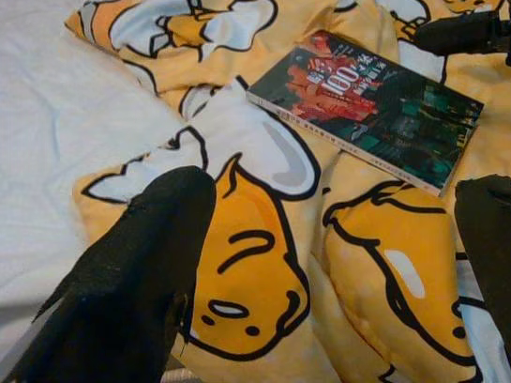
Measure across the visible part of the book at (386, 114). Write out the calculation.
True size ≈ 19.9 cm
Edges: (277, 63), (463, 151)
Size in pixels = √((463 - 277)² + (151 - 63)²) = 206 px
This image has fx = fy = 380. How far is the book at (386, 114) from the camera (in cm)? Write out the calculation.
Depth = focal length × true size / size in pixels = 380 × 19.9 / 206 = 36.7 cm
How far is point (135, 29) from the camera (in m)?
0.497
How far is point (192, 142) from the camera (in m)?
0.379
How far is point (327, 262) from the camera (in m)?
0.292
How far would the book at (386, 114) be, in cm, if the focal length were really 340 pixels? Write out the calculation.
Depth = focal length × true size / size in pixels = 340 × 19.9 / 206 = 32.8 cm
